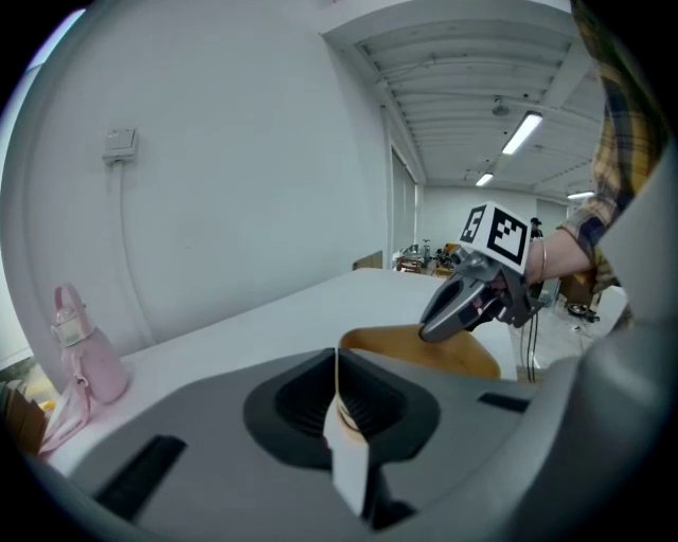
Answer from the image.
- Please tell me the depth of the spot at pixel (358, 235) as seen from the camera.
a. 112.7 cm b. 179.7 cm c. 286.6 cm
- a
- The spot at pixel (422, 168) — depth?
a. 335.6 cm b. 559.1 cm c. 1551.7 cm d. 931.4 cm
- a
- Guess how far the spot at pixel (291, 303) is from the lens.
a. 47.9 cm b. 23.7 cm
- a
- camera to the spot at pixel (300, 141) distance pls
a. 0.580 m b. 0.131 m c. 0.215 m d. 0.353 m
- a
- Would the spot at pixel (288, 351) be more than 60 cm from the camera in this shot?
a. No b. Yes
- a
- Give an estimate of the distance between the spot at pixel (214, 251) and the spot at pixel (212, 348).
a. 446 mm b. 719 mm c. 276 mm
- c
